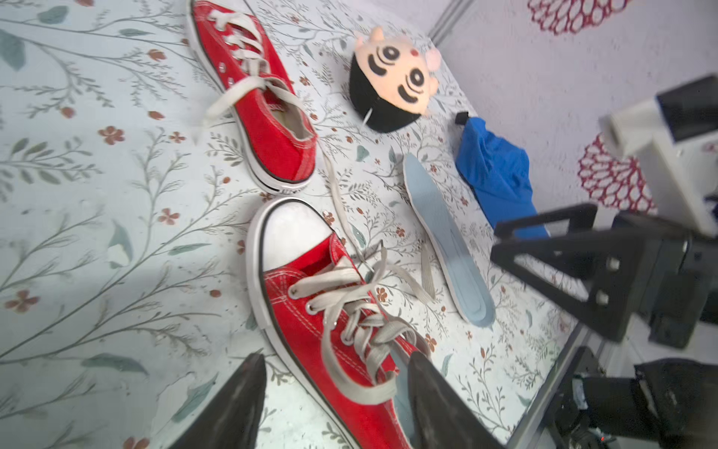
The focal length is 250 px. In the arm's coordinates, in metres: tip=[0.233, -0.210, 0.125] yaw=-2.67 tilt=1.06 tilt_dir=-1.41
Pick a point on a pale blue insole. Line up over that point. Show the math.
Pale blue insole: pixel (446, 241)
Going straight down, the gripper lands at: (267, 368)
Offset right in the image ≈ 0.220 m
Offset up in the image ≈ 0.143 m
Image right, in the arm's axes = (cos(yaw), sin(yaw)) = (cos(-2.67), sin(-2.67)) = (-0.891, -0.454)
Image up, in the arm's axes = (-sin(yaw), cos(yaw)) = (0.454, -0.891)
Move = offset right * image right + offset up * image up = 0.220 * (-0.891, -0.454) + 0.143 * (0.454, -0.891) = (-0.131, -0.227) m
Goal = tip + move = (0.233, -0.210) + (-0.131, -0.227) = (0.102, -0.437) m
Distance to move = sqrt((-0.131)^2 + (-0.227)^2) = 0.262 m
Lined up to begin with (within 0.02 m)? 0.262 >= 0.02, so no
